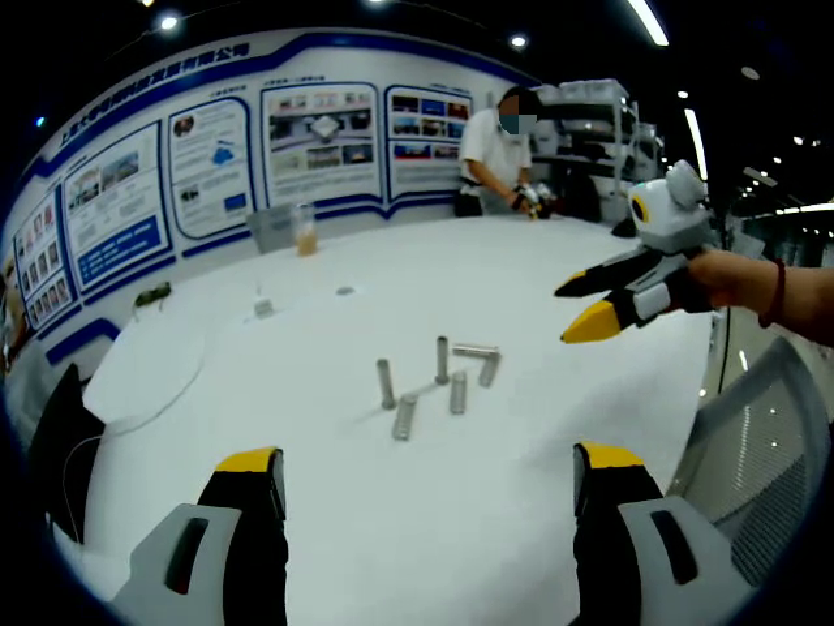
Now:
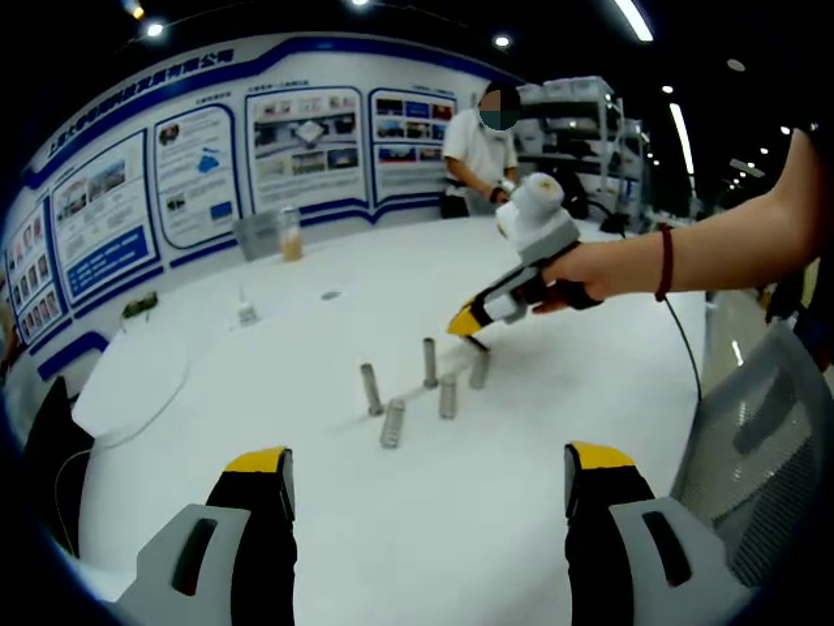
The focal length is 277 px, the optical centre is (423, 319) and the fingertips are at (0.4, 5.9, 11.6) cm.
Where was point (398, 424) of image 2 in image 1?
[409, 418]
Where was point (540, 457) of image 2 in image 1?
[546, 454]
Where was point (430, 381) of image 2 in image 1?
[442, 378]
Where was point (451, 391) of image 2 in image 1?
[461, 388]
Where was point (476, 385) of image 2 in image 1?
[485, 383]
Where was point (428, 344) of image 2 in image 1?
[441, 343]
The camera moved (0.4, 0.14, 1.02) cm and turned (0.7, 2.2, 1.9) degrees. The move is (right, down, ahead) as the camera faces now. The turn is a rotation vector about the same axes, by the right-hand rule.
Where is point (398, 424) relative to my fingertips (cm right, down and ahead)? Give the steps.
Same point in image 1: (409, 418)
Lens distortion: small
Corrected for the turn = (409, 418) rotated by (-0.7, -2.2, -1.9) degrees = (402, 423)
Parallax in x = 402 - 398 = 4 px, too small to triangulate
Depth: about 24.7 cm
Right of the camera: about -2.4 cm
Down from the camera: about 9.9 cm
From the fingertips = (right, down, depth) - fingertips = (-2.4, 9.9, 24.7) - (0.4, 5.9, 11.6) = (-2.8, 4.0, 13.1) cm
Is that point where the fingertips would close? no
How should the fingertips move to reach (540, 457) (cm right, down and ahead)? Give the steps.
Same point in image 1: (546, 454)
Lens distortion: too large to triangulate
Depth: about 20.4 cm
Right of the camera: about 10.1 cm
Down from the camera: about 11.9 cm
From the fingertips = (right, down, depth) - fingertips = (10.1, 11.9, 20.4) - (0.4, 5.9, 11.6) = (9.7, 6.0, 8.8) cm
Is that point where the fingertips would close? no
